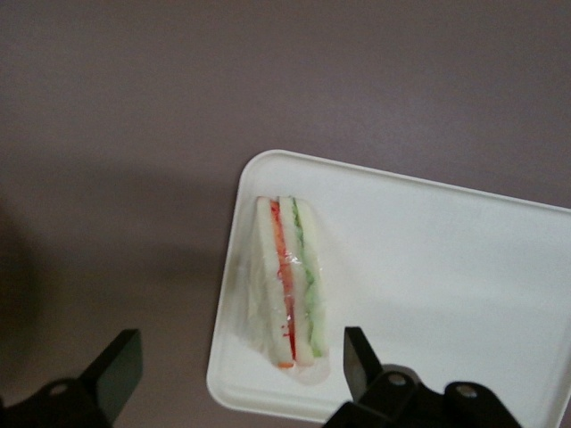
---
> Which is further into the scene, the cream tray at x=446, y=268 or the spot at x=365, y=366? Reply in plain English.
In this photo, of the cream tray at x=446, y=268 and the spot at x=365, y=366, the more distant one is the cream tray at x=446, y=268.
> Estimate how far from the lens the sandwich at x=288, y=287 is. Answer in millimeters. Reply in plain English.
Measured from the camera, the sandwich at x=288, y=287 is 300 mm away.
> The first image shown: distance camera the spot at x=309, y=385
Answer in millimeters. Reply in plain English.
From the lens, the spot at x=309, y=385 is about 364 mm away.
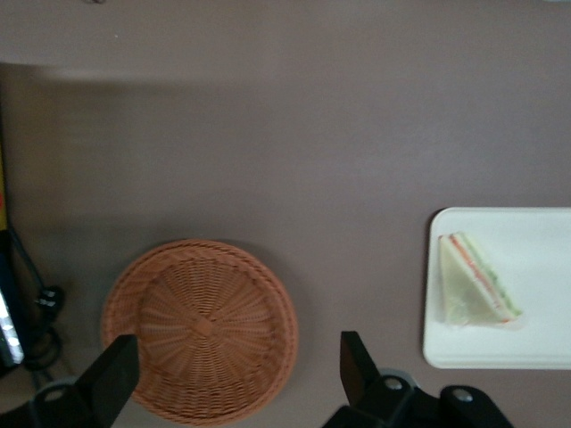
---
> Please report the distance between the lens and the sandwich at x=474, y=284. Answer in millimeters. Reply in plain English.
From the lens, the sandwich at x=474, y=284 is about 557 mm away.
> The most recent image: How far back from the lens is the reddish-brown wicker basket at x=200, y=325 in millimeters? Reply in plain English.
The camera is separated from the reddish-brown wicker basket at x=200, y=325 by 558 mm.
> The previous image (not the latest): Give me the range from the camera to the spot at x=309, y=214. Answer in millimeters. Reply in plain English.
Looking through the camera, the spot at x=309, y=214 is about 330 mm away.
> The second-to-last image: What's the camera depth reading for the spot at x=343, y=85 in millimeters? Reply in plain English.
The estimated depth of the spot at x=343, y=85 from the camera is 317 mm.
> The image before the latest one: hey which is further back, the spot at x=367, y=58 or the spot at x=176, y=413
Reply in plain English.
Measured from the camera, the farther of the spot at x=367, y=58 and the spot at x=176, y=413 is the spot at x=176, y=413.
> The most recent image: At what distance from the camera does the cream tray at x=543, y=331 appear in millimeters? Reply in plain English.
The distance between the camera and the cream tray at x=543, y=331 comes out to 565 mm.
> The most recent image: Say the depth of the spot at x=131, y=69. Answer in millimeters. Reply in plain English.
The spot at x=131, y=69 appears at a camera distance of 527 mm.
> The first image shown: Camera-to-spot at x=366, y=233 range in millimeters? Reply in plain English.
Measured from the camera, the spot at x=366, y=233 is 338 mm away.
